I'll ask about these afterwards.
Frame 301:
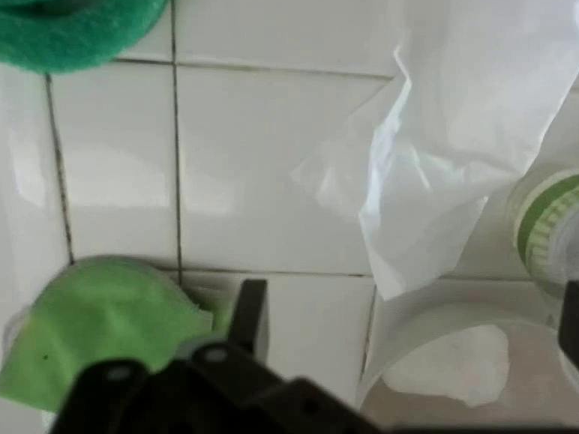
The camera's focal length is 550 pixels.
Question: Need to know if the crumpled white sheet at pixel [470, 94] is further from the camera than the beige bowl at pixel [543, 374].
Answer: No.

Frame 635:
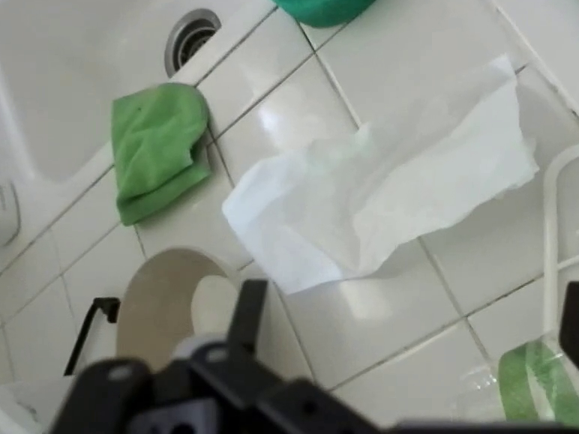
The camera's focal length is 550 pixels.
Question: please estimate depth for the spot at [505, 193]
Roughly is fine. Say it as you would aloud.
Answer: Three hundred twenty-two millimetres.

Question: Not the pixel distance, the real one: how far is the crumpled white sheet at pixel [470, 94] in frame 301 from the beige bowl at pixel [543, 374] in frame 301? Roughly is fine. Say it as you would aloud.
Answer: One hundred sixty-three millimetres.

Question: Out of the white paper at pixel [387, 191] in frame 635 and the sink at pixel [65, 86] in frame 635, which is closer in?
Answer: The white paper.

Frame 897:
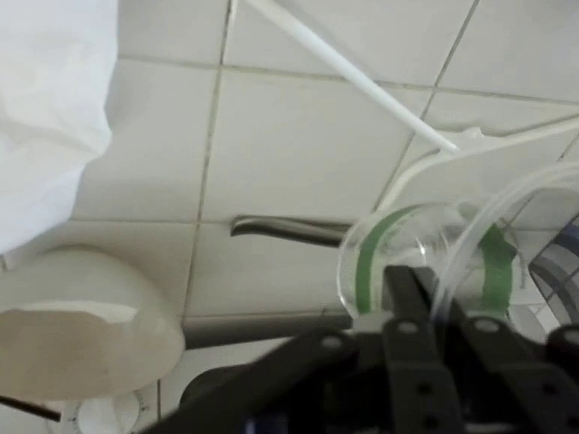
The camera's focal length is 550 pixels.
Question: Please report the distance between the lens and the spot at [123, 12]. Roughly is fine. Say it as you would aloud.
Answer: Two hundred thirty-six millimetres.

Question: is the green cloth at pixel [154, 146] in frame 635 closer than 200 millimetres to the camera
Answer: No.

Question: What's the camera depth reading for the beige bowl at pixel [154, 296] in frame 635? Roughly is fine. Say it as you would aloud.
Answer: Four hundred eight millimetres.

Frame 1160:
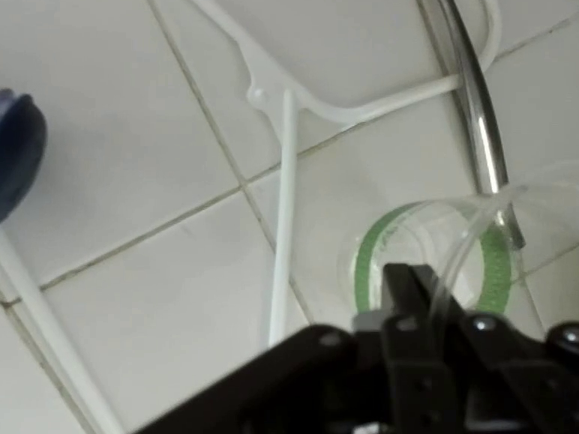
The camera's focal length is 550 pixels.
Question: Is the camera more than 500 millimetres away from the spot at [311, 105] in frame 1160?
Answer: No.

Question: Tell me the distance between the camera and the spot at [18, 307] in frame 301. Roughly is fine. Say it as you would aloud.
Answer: Three hundred twenty-one millimetres.

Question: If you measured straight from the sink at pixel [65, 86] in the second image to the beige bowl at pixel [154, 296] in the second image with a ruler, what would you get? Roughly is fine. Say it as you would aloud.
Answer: Four hundred eighty-eight millimetres.

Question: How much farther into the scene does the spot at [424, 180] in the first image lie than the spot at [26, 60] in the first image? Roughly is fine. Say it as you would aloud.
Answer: Forty-two millimetres.

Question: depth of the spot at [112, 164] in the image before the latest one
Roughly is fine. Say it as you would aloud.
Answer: Two hundred ninety-seven millimetres.

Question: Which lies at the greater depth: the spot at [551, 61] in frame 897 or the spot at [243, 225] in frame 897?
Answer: The spot at [243, 225] in frame 897.

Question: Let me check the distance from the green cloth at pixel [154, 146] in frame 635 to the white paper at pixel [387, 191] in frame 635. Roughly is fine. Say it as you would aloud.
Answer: Two hundred fifteen millimetres.

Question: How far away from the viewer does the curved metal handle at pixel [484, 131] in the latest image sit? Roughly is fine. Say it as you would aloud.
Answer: Two hundred sixty-seven millimetres.

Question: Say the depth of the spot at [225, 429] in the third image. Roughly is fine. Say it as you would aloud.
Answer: Ninety-two millimetres.

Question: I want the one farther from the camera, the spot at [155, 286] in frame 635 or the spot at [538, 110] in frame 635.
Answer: The spot at [155, 286] in frame 635.

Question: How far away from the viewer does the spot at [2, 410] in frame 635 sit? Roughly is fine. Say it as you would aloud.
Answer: Three hundred twenty-one millimetres.

